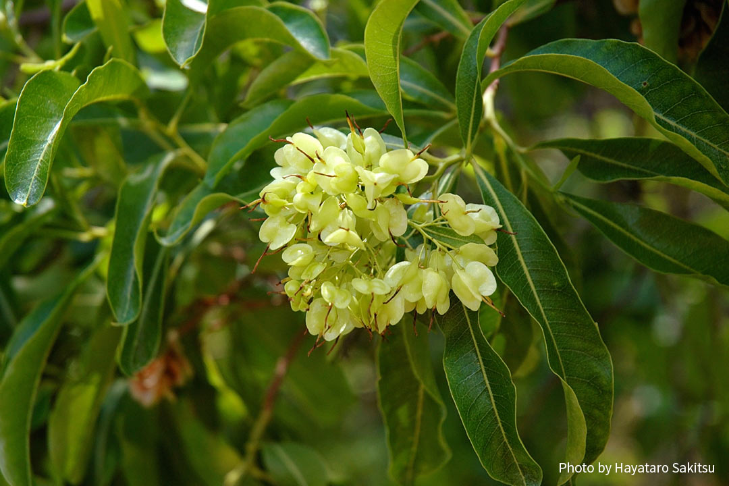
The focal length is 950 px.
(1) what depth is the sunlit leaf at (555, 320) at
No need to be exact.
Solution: The depth is 31 cm.
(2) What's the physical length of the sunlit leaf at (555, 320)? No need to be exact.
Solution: It's 10 cm long.
